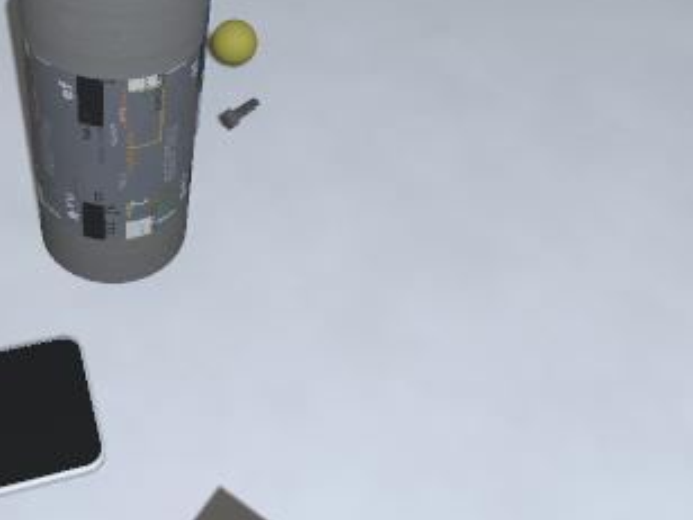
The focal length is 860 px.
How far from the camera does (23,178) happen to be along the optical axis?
20.47 inches

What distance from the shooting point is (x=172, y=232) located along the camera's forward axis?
1.583ft

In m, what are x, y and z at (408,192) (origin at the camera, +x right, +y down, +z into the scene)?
(0.040, -0.045, 0.578)

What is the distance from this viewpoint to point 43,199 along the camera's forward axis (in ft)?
1.485

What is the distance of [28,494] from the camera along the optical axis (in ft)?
1.335

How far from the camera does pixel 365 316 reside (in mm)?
510

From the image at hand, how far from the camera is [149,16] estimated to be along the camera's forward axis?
13.68 inches

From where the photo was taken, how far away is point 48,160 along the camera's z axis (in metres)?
0.421

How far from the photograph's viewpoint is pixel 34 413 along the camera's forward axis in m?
0.423

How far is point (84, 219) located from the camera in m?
0.443
